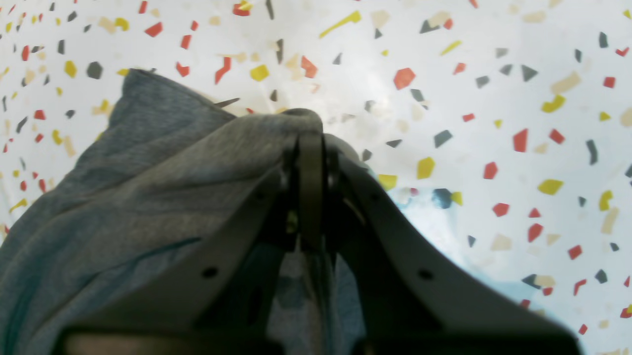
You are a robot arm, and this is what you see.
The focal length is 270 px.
camera to the t-shirt near (162,187) distance pls
Write 'N/A' for anything that's not in the picture. 16.2 centimeters.
Report the point-to-point distance between the spot at (154,135) and the spot at (438,82). 18.6 centimeters.
Identify whichever of the spot at (367,191) and the spot at (523,77) lies farther from the camera. The spot at (523,77).
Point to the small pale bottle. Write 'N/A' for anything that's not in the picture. N/A
